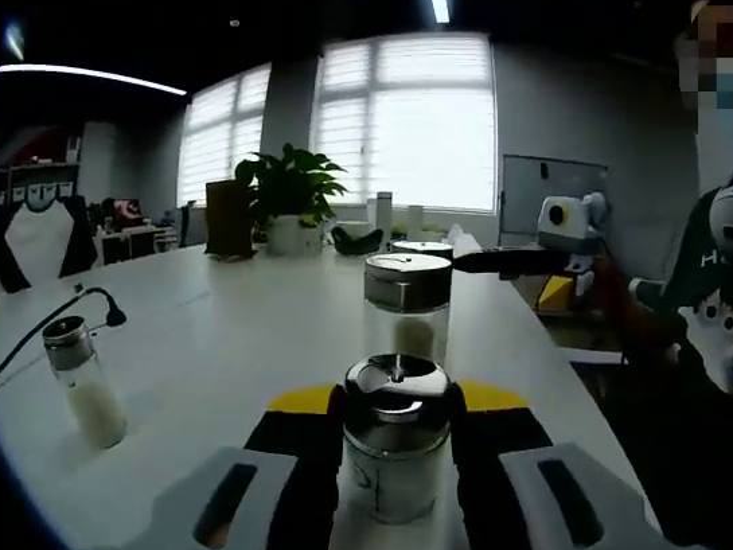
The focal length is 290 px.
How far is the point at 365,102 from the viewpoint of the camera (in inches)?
89.24

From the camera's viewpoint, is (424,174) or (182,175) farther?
(182,175)

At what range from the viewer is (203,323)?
35.2 cm

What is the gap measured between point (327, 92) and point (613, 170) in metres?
2.750

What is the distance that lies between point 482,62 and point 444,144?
0.907 m

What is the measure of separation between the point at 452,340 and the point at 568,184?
2.071m

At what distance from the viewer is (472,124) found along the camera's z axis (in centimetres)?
200.7

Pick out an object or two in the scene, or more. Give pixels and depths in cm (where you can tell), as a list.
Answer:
- small shaker [81,381]
- white table [214,344]: 29.8 cm

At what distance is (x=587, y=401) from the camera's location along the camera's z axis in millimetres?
176

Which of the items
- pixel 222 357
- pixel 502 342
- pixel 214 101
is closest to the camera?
pixel 222 357

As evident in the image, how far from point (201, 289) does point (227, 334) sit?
9.41 inches

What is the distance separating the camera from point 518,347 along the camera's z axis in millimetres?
295

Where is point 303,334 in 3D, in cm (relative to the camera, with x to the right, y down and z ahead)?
(-7.9, 7.4, 34.4)

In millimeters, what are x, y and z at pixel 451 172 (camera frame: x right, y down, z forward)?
(690, -846, 2166)

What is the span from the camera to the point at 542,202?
1.760 meters

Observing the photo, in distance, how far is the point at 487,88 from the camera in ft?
6.175

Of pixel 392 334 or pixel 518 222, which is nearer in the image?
pixel 392 334

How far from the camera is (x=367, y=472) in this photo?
104mm
